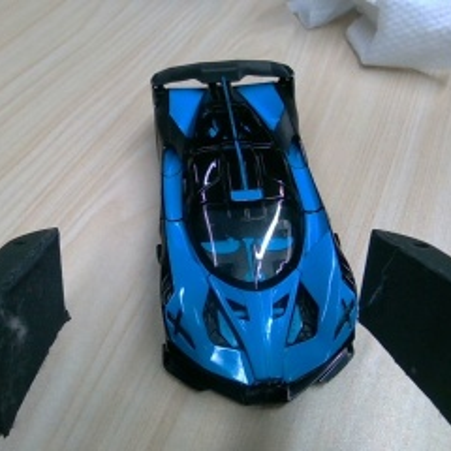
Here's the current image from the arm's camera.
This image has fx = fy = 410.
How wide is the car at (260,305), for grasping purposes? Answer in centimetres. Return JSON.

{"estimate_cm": 6.2}

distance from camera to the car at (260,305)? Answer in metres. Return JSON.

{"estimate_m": 0.137}

